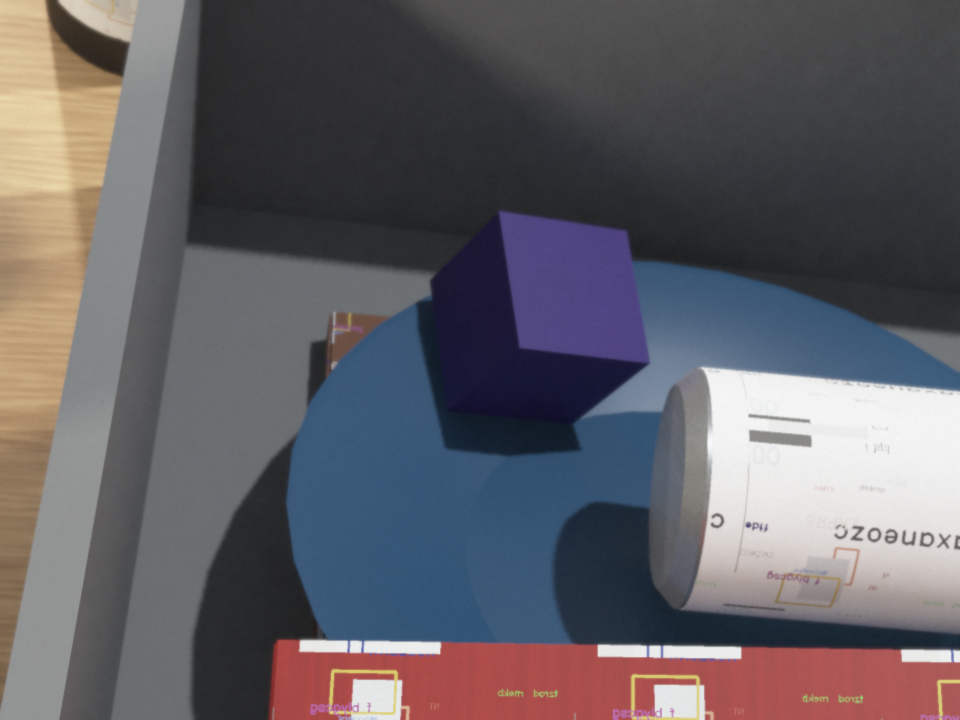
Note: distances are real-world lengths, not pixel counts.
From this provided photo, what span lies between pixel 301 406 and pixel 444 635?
4.08 inches

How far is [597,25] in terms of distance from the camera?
51.1 cm

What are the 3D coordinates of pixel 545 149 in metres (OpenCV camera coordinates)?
(0.017, -0.055, 0.546)

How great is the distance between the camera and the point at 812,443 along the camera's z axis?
434 millimetres

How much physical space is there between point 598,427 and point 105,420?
168mm

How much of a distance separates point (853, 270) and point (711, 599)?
16.8 centimetres

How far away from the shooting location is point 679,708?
0.373 metres

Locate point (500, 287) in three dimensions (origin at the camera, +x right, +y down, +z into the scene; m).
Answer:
(0.005, -0.017, 0.483)

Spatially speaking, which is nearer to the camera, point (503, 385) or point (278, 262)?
point (503, 385)

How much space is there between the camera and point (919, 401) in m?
0.447

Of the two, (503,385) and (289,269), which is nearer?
(503,385)

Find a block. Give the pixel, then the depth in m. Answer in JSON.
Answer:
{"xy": [538, 319], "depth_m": 0.479}

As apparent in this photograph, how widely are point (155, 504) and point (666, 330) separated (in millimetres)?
138

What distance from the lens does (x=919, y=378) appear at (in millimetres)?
536

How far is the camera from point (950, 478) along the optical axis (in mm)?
434

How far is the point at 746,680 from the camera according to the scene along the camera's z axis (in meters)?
0.374

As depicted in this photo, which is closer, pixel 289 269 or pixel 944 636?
pixel 944 636

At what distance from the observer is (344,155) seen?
0.551 meters
